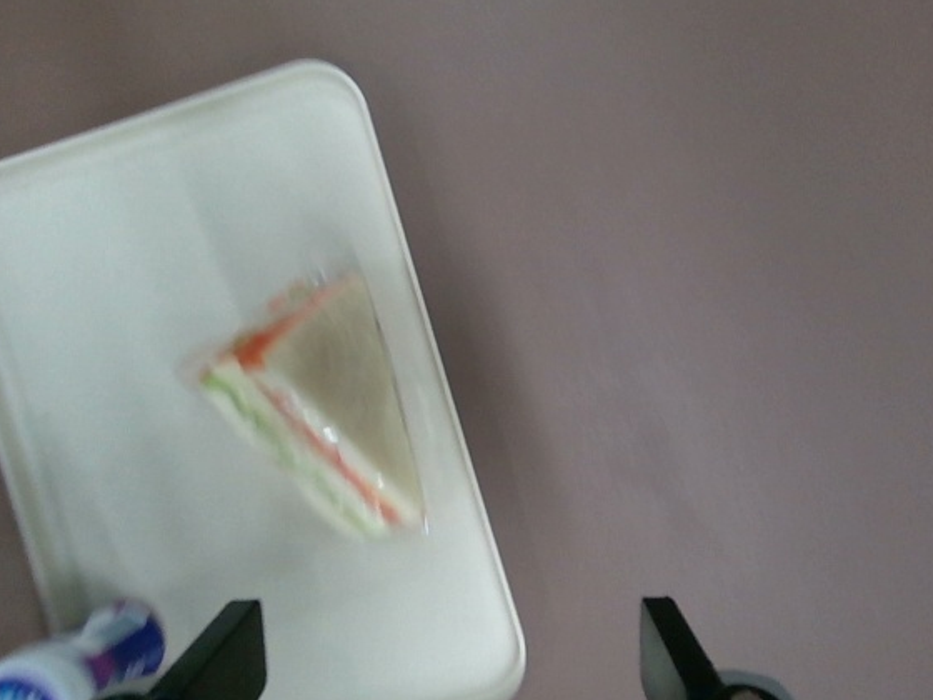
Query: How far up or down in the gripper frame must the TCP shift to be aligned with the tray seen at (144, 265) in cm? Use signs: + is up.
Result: +9.4
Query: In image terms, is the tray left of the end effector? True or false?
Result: true
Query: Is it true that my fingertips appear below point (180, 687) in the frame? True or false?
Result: false
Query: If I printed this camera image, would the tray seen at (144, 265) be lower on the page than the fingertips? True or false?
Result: false
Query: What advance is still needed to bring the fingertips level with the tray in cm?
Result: 23.5
